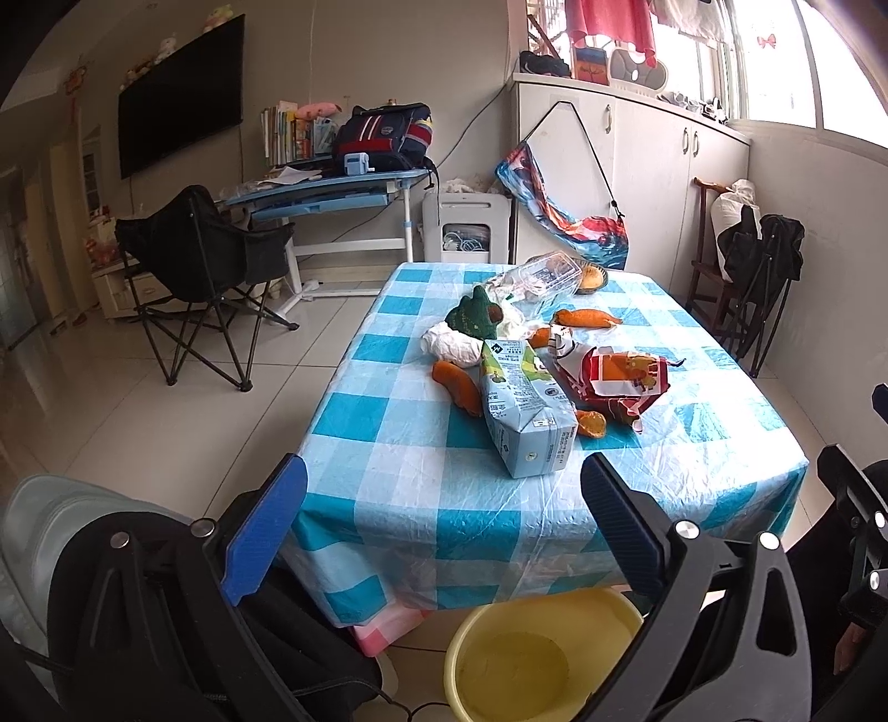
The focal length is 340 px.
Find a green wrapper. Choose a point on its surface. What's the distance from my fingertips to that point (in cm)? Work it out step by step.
Where the fingertips would meet: at (441, 450), depth ≈ 13.1 cm
Green wrapper: at (475, 316), depth ≈ 36.3 cm
Forward = object depth - fingertip depth = 36.3 - 13.1 = 23.2 cm
Right of the fingertips ≈ 3.6 cm
Down from the fingertips ≈ -8.2 cm
Straight-line distance = √(forward² + right² + down²) = √(23.2² + 3.6² + (-8.2)²) = 24.9 cm
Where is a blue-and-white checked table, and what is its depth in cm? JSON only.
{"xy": [421, 483], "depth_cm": 22.7}
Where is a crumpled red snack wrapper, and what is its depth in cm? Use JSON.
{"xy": [616, 378], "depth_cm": 27.5}
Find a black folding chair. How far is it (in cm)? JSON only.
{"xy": [194, 277], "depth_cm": 80.5}
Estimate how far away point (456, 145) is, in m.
1.325
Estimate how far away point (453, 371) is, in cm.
31.5
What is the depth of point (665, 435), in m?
0.249
